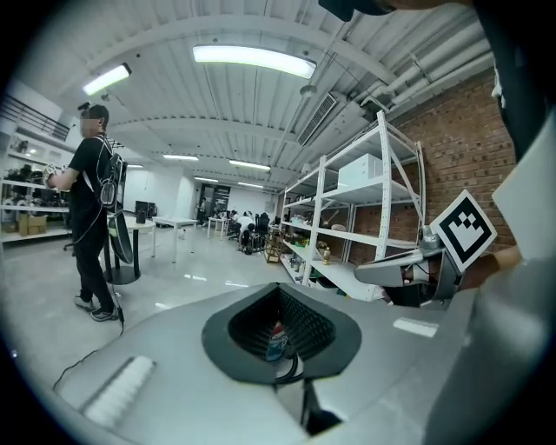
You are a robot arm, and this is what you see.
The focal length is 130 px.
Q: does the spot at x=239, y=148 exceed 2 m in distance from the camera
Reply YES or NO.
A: YES.
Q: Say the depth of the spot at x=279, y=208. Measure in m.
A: About 5.594 m.
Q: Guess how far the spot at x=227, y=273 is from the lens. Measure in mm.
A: About 2120 mm.
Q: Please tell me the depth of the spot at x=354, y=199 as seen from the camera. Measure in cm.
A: About 139.9 cm.
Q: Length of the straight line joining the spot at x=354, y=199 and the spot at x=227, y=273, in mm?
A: About 2248 mm.
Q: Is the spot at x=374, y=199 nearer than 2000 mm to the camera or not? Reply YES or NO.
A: YES.
